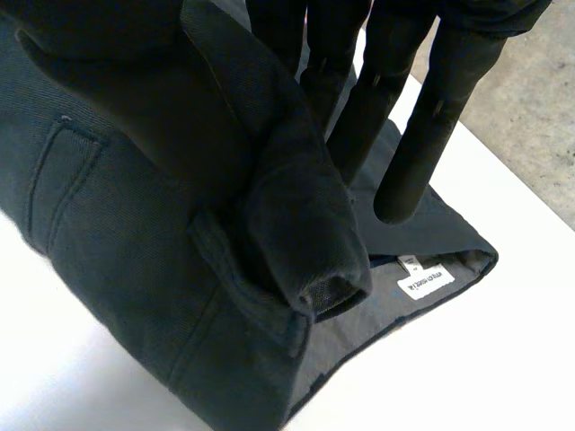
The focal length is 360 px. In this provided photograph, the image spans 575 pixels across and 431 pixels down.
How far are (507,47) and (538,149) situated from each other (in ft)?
0.577

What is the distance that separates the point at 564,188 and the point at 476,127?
16.8 centimetres

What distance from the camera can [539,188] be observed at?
0.585m

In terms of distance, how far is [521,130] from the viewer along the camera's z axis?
585 millimetres

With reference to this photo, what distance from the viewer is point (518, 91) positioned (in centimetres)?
57.5

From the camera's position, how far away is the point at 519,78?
1.873 ft

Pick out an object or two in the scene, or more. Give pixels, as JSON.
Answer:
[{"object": "white label", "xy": [425, 283]}]

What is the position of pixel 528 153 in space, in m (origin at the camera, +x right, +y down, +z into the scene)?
(0.407, -0.099, 0.585)

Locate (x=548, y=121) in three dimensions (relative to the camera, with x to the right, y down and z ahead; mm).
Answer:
(420, -145, 557)

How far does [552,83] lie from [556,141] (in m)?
0.090

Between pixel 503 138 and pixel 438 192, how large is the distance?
237 mm

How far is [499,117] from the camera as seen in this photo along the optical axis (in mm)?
604

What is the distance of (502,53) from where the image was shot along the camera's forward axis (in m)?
0.580

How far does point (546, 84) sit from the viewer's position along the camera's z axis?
1.799 feet

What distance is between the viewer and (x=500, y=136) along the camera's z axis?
1.995ft
